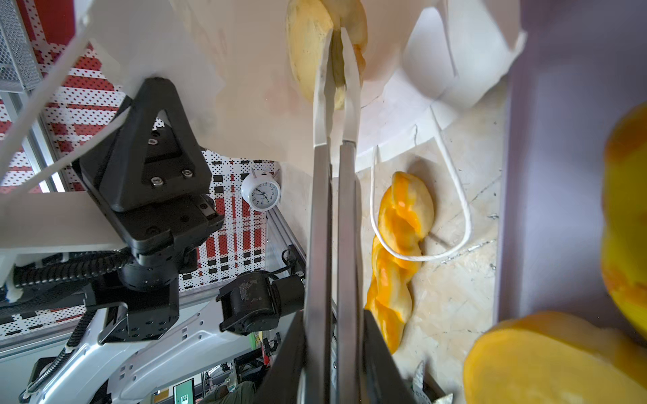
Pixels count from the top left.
The distance from the small white alarm clock at (259, 188) to the lilac tray at (578, 74) is 19.9 inches.
The physical width of the small white alarm clock comes out to 3.7 inches.
From the viewpoint of this photo, the small white alarm clock is 20.8 inches away.
